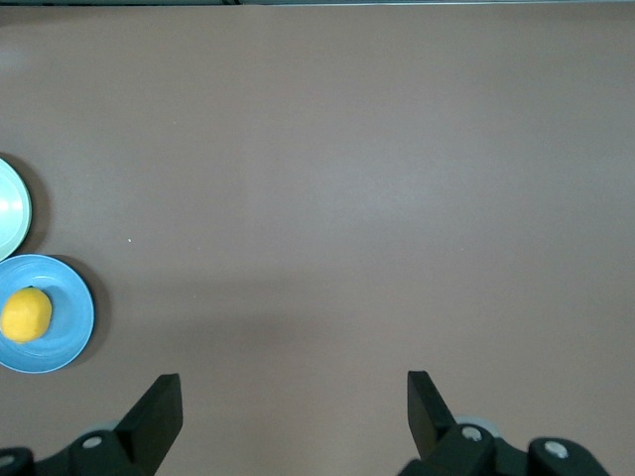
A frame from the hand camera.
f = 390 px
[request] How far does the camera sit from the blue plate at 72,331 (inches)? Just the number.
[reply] 25.2
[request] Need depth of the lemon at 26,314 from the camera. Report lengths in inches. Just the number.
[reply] 23.2
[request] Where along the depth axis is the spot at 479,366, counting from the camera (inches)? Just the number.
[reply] 25.7
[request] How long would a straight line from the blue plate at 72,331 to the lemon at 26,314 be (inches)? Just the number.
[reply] 3.0
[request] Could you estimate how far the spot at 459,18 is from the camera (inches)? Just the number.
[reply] 24.5
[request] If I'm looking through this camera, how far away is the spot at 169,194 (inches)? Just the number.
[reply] 25.2
